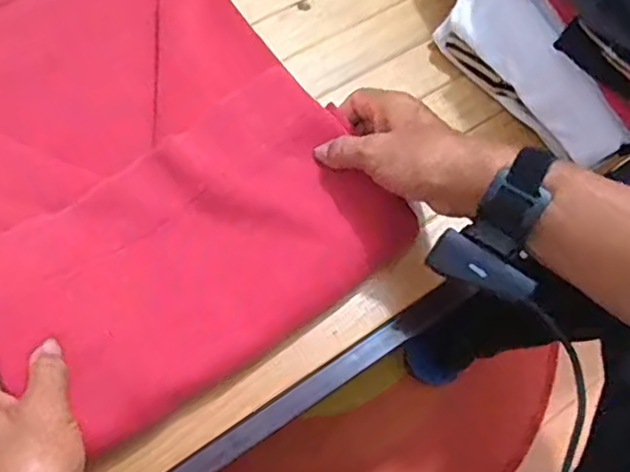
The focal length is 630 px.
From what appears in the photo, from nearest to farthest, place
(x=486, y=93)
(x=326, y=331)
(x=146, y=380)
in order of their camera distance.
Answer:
1. (x=146, y=380)
2. (x=326, y=331)
3. (x=486, y=93)

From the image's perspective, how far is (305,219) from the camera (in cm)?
47.9

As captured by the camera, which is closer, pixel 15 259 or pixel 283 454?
pixel 15 259

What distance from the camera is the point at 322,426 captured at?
0.81 m

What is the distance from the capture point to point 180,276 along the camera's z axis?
46.1 centimetres

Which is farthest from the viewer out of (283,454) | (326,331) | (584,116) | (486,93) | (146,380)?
(283,454)

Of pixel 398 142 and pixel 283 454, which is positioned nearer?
pixel 398 142

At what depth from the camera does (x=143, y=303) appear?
0.45 m

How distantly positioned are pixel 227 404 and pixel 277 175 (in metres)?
0.18

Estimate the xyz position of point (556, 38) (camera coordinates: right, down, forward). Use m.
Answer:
(0.196, -0.162, 0.525)

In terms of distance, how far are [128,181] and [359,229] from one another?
0.18 meters

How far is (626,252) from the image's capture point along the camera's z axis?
0.37 metres

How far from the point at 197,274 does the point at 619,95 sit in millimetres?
345

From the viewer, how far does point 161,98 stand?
1.729 ft

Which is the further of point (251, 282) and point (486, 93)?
point (486, 93)

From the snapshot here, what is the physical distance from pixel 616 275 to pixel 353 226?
0.18m

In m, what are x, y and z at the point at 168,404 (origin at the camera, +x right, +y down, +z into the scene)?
(-0.101, 0.116, 0.433)

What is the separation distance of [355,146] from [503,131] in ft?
0.61

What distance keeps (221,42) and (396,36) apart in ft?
0.56

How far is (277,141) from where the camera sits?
504 mm

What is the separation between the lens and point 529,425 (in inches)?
32.75

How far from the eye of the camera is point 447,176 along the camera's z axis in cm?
42.3

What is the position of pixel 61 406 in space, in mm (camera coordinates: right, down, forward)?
(-148, 99, 362)
